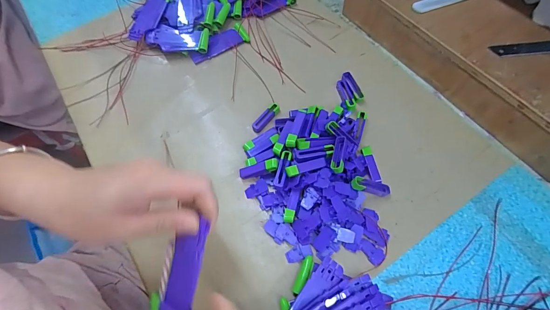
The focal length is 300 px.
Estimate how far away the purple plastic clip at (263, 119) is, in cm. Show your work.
Opposite edges: (278, 104), (253, 131)
Actual span ≈ 4.5 cm
Apparent span = √((278 - 253)² + (131 - 104)²) = 37 px
Distance from the camera = focal length × actual span / apparent span = 300 × 4.5 / 37 = 36.5 cm
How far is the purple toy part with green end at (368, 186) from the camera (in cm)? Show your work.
Opposite edges: (351, 181), (390, 192)
Actual span ≈ 4.4 cm
Apparent span = √((390 - 351)² + (192 - 181)²) = 41 px
Distance from the camera = focal length × actual span / apparent span = 300 × 4.4 / 41 = 32.2 cm
